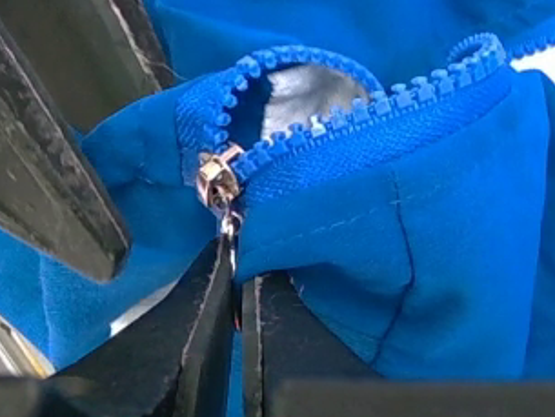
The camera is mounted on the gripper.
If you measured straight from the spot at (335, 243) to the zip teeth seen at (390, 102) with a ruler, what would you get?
0.025 m or so.
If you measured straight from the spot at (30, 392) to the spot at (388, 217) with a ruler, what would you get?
0.092 m or so.
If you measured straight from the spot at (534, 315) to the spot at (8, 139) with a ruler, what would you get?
0.140 m or so.
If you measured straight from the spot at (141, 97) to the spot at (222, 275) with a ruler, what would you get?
0.041 m or so.
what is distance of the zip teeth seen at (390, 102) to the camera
Approximately 0.114 m.
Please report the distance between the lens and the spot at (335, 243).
I'd estimate 0.122 m.
